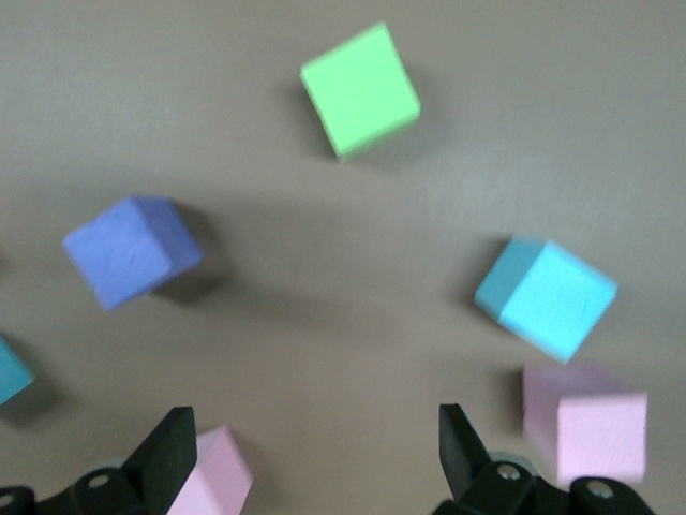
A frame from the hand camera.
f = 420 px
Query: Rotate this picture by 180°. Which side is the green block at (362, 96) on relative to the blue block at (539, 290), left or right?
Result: Right
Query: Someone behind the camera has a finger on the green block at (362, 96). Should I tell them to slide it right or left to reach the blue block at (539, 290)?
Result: Right
